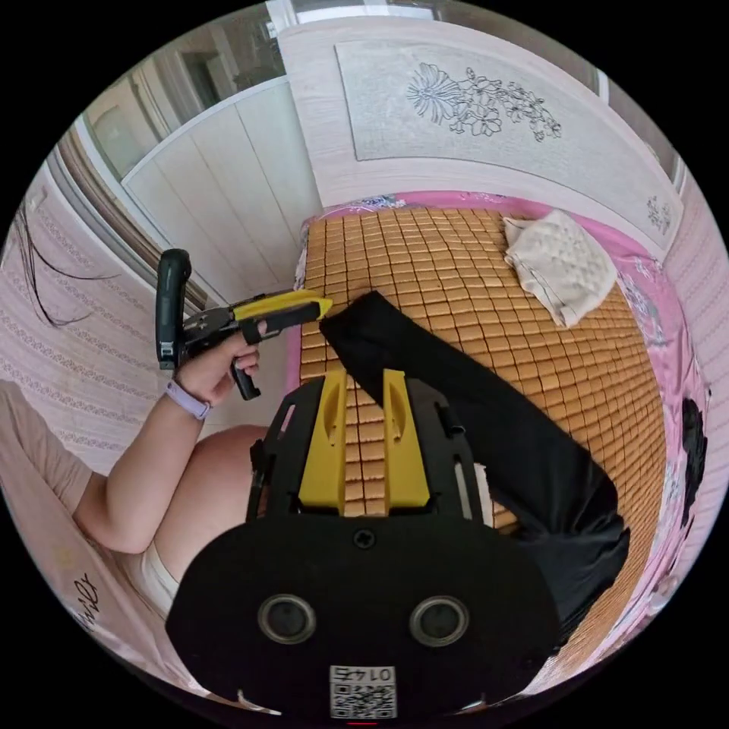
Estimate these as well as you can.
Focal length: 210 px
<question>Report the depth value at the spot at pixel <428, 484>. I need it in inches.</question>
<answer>2.4 in</answer>
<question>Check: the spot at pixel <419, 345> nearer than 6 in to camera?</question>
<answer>no</answer>
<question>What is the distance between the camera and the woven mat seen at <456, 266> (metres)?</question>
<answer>0.371 m</answer>
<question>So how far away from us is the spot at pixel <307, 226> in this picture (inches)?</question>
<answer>18.8 in</answer>
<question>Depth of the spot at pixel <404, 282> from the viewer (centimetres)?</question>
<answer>36.9 cm</answer>
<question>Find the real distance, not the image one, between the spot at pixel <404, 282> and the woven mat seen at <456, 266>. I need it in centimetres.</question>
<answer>11.7 cm</answer>
